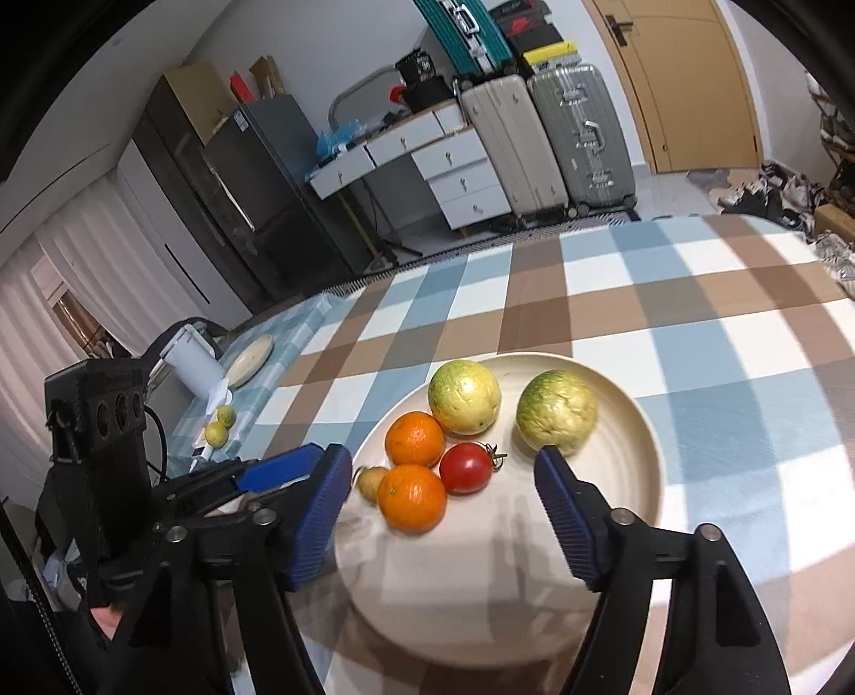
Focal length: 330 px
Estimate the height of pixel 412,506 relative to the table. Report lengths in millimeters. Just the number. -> 33
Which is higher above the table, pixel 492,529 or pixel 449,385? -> pixel 449,385
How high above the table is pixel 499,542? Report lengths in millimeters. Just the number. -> 0
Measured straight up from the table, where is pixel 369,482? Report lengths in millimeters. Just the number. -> 28
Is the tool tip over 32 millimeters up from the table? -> yes
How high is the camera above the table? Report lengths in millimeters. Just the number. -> 181
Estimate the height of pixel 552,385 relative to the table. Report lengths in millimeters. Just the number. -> 49
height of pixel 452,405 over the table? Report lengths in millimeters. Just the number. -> 42
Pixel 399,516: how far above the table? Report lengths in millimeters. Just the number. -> 31
